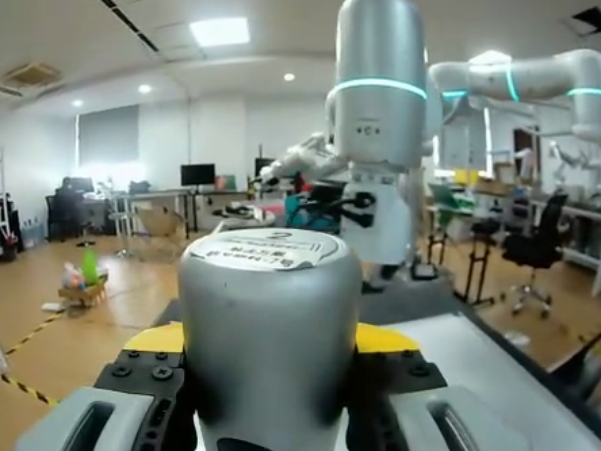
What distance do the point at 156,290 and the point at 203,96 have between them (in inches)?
143.30

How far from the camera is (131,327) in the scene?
1.752 m

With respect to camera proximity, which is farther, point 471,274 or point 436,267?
point 436,267

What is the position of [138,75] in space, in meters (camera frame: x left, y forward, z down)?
(2.231, 3.123, -2.074)

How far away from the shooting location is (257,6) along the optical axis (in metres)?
2.087

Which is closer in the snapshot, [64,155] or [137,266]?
[137,266]

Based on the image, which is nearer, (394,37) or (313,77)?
(394,37)

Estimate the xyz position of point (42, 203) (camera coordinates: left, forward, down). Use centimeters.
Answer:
(438.7, 342.4, -26.6)

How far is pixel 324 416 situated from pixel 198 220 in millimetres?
5169

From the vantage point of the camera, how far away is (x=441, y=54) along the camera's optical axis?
3.156m

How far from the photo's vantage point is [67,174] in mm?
3949

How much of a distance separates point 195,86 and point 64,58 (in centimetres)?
225.6

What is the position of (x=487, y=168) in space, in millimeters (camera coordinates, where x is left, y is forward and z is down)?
(-3277, 4139, -902)

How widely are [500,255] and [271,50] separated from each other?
3.969m

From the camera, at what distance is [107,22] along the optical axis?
174.2 centimetres

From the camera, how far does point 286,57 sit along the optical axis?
332.8 cm

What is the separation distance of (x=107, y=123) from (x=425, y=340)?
5654mm

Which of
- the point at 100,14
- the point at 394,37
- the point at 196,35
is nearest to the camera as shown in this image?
the point at 394,37

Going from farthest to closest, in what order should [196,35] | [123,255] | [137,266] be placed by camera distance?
[123,255] > [137,266] > [196,35]

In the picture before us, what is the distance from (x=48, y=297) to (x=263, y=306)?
3.078 metres

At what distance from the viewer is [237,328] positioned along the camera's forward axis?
6.8cm

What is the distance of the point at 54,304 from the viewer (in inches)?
71.32

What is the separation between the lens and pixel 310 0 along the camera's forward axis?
2.058m
